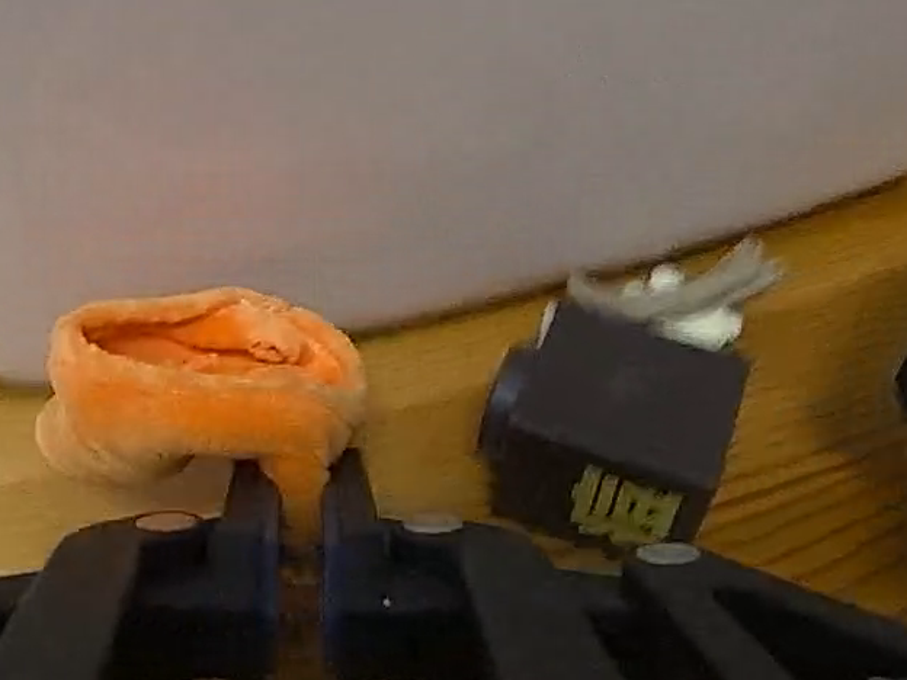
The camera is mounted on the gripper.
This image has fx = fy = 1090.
the orange cloth z distance from camera = 14.2 cm
the orange cloth actual length = 4.5 cm
